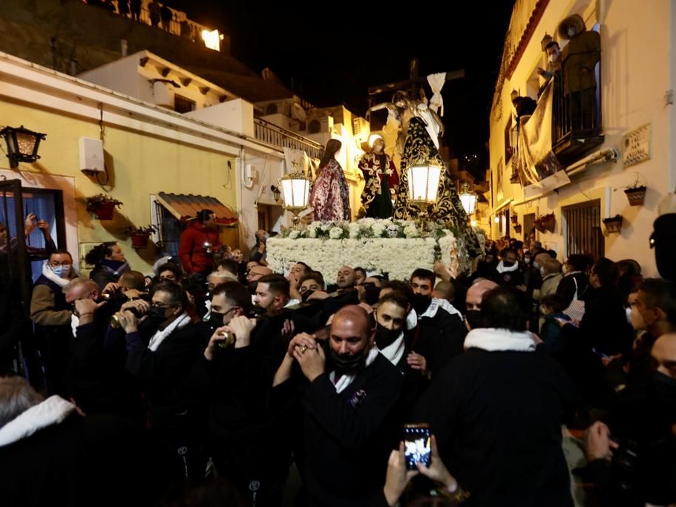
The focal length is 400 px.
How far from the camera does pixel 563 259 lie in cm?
1009

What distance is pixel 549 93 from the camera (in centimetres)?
854

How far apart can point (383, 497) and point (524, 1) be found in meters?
15.8

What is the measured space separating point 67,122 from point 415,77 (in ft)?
22.1

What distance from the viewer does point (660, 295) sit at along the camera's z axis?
2.52m

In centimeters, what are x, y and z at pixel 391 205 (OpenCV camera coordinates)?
(114, -101, 844)

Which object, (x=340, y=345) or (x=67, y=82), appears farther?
(x=67, y=82)

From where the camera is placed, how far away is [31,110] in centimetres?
717

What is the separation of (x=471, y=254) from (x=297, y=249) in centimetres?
328

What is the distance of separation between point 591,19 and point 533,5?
541 cm

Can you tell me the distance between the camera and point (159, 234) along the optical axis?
9.48 meters

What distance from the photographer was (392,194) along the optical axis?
28.2ft

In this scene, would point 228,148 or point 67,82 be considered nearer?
point 67,82

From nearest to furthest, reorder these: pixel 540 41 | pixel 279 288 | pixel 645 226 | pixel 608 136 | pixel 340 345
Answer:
pixel 340 345 < pixel 279 288 < pixel 645 226 < pixel 608 136 < pixel 540 41

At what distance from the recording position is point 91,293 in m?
3.55

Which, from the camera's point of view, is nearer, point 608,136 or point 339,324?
point 339,324

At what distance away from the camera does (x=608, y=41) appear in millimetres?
6721

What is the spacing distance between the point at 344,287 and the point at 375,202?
3724mm

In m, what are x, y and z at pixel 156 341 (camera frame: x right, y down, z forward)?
(-1.41, 0.68, 3.13)

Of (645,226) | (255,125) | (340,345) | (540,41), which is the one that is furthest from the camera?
(255,125)

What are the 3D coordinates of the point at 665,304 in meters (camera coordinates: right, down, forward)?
(2.08, 0.33, 2.47)

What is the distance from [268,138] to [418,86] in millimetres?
8200

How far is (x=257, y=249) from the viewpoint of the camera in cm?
921
